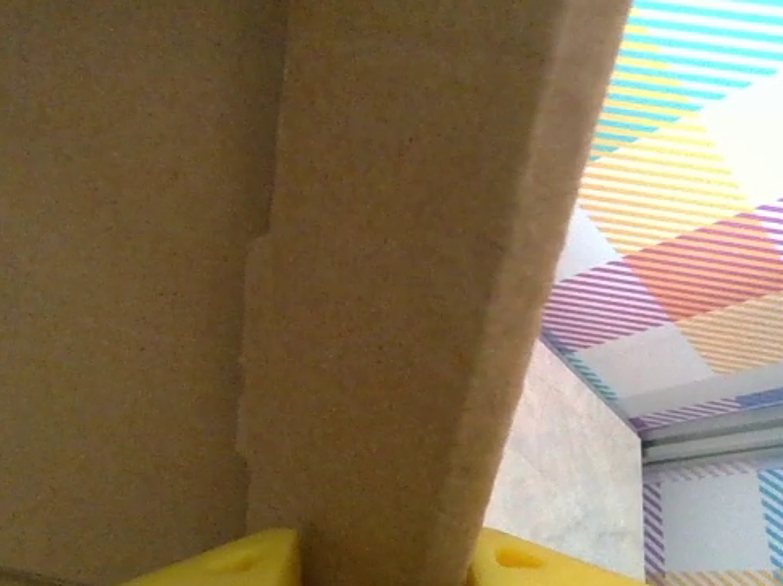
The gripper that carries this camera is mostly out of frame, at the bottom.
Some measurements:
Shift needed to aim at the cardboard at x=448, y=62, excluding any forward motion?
0.3 inches right; 2.7 inches up

